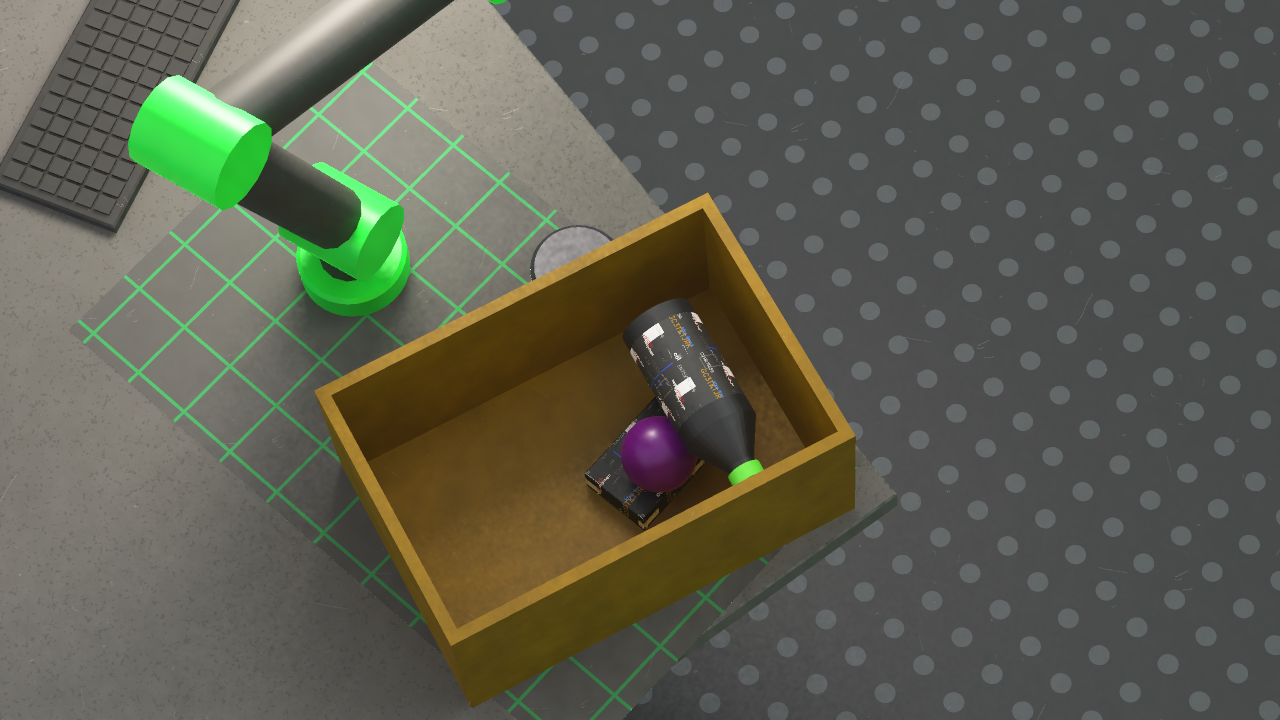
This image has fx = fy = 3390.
Of the two, the bottle seen at [695, 387] and the surface at [1140, 338], which is closest to the camera?
The bottle seen at [695, 387].

Relative to the camera, is the ball seen at [656, 456] nearer than the surface at [1049, 483]?
Yes.

Estimate how far from the lens the surface at [645, 375] is. A rough figure will do.
Roughly 2.9 m.

what depth is the surface at [625, 239] at
A rough figure will do.
Roughly 2.9 m.

How far does the camera sit from the surface at [718, 483]? A rough figure will do.
Roughly 3.0 m.

So how much further back is the surface at [629, 30] than the surface at [375, 378], then? A rough figure will do.
Roughly 1.2 m.

